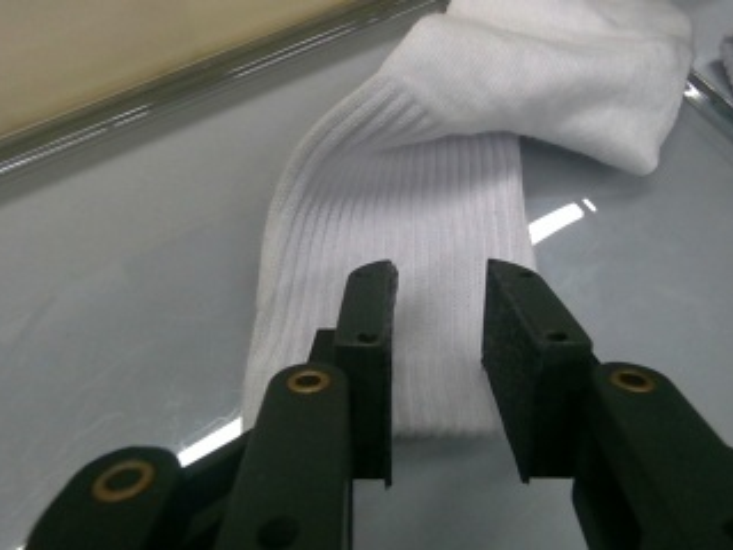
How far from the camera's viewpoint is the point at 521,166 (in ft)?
0.467

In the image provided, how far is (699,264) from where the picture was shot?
0.143 meters

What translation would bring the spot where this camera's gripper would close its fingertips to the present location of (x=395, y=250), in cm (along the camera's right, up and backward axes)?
(-0.8, 1.3, -0.8)

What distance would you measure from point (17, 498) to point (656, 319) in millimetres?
163

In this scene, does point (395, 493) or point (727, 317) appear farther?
point (727, 317)

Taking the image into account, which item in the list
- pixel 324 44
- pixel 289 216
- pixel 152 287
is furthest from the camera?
pixel 324 44

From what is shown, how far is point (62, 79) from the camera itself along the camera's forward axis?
0.139m

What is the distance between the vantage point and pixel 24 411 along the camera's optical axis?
11.9cm

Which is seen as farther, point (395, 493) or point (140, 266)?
point (140, 266)

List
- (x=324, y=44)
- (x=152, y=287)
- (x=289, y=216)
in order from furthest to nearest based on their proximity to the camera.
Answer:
1. (x=324, y=44)
2. (x=152, y=287)
3. (x=289, y=216)

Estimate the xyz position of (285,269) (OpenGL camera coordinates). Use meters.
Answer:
(-0.018, 0.001, -0.111)

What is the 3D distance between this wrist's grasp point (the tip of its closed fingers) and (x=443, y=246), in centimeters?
2.0

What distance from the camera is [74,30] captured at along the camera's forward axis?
130mm

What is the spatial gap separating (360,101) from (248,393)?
0.221 ft

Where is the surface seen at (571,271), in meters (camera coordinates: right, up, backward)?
(0.059, 0.001, -0.140)

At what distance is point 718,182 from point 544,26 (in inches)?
3.00

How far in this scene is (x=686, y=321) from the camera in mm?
135

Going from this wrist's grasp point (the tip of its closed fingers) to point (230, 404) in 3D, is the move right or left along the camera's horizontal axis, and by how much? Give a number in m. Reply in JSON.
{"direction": "left", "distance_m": 0.047}

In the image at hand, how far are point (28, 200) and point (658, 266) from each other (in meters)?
0.181

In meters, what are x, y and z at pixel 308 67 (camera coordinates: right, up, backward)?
(-0.020, 0.070, -0.168)

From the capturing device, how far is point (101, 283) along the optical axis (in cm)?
13.3

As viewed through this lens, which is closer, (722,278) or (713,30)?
(722,278)

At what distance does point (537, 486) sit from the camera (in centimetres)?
11.4

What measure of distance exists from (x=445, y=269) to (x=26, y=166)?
0.124 meters

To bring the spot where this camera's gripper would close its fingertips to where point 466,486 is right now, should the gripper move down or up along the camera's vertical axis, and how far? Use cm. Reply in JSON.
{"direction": "down", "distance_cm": 4.2}

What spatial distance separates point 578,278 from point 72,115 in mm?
155

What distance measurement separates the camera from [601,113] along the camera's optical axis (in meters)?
0.134
